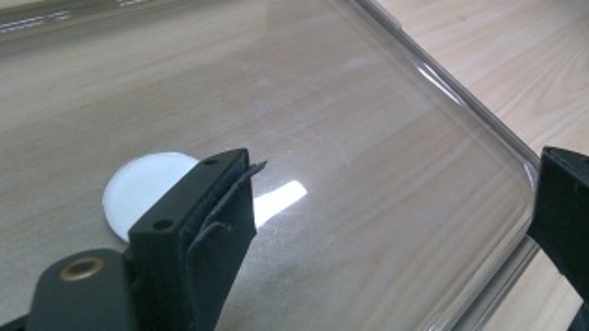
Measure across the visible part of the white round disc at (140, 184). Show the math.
Physical size ~ 3.0 cm
Opposite edges: (108, 221), (170, 152)
Size in pixels = sqrt((170 - 108)**2 + (221 - 152)**2) = 93 px
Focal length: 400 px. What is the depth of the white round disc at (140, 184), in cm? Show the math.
Depth = focal length * physical size / size in pixels = 400 * 3.0 / 93 = 12.9 cm
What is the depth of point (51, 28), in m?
0.164
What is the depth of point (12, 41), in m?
0.156
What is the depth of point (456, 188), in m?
0.184
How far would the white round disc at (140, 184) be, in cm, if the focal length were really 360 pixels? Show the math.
Depth = focal length * physical size / size in pixels = 360 * 3.0 / 93 = 11.6 cm
